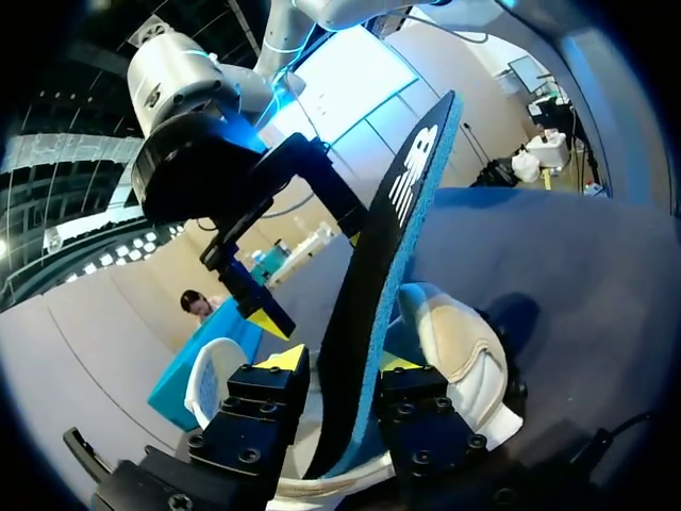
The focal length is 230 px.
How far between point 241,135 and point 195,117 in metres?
0.042

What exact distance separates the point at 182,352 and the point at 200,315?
3.754ft

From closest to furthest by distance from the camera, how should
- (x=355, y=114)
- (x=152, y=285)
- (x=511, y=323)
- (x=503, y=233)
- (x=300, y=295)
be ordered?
(x=511, y=323), (x=503, y=233), (x=300, y=295), (x=355, y=114), (x=152, y=285)

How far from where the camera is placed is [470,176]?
75.93 inches

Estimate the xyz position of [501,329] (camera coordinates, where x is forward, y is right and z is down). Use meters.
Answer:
(0.152, 0.142, 0.060)

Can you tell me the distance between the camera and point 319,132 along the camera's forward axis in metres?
1.459

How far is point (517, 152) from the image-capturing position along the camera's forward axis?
5.620ft

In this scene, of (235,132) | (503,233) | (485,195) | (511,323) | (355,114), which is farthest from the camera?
(355,114)

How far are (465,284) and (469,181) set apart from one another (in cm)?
227.7

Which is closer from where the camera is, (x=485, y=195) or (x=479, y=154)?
(x=485, y=195)

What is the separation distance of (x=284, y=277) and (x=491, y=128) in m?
2.605

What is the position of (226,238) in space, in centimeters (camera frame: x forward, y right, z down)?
(16.3, -9.0, -1.7)

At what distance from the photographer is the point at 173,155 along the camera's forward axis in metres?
0.074

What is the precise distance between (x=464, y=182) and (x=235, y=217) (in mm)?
2406

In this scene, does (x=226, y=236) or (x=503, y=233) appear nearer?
(x=226, y=236)

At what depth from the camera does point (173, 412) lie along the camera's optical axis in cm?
34.7

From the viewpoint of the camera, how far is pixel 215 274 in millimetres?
2552

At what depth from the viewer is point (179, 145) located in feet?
0.243

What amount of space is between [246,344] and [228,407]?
20.49 inches

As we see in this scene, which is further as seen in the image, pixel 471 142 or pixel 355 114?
pixel 471 142

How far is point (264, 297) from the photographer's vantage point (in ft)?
0.562

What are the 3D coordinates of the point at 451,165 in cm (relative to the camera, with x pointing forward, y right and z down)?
(191.5, 113.5, -95.8)

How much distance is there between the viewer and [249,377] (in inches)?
2.99
